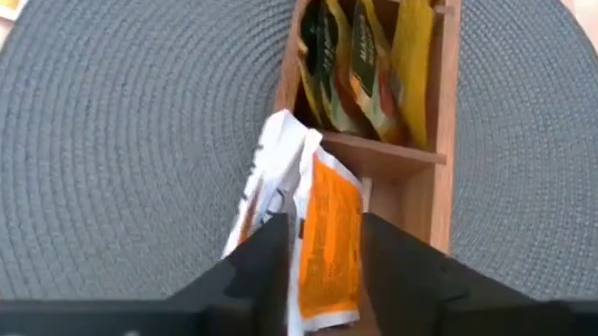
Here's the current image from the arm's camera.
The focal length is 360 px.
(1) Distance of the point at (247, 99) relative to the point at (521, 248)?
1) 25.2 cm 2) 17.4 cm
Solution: 2
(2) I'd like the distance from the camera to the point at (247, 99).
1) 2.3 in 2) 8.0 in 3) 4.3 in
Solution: 2
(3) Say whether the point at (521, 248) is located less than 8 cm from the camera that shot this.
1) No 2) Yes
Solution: 1
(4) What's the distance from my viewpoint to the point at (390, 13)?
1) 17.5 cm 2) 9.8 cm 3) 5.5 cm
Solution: 1
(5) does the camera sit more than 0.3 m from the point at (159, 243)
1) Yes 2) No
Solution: 2
